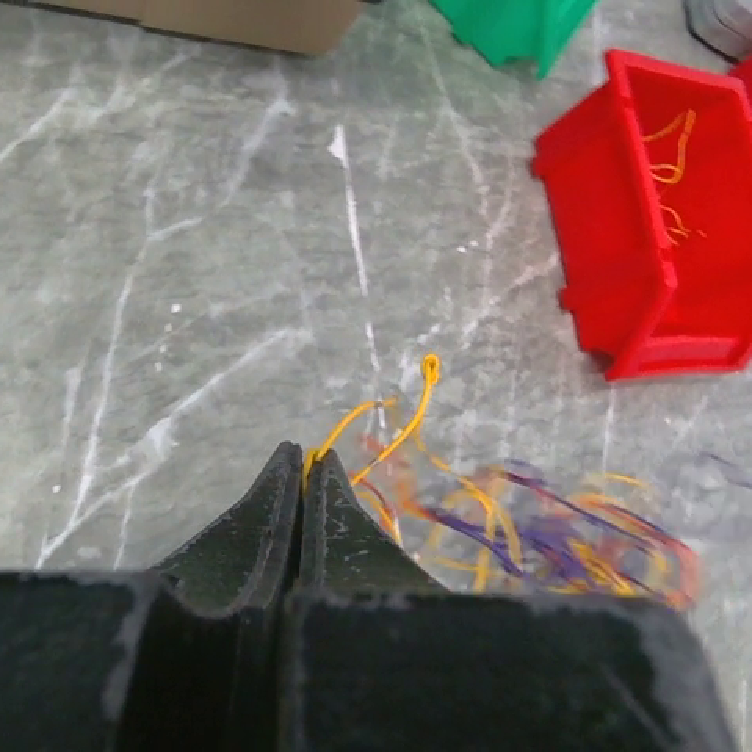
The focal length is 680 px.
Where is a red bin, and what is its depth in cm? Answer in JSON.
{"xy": [694, 298], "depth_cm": 45.3}
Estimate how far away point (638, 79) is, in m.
0.388
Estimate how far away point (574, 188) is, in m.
0.411
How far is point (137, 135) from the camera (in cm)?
32.6
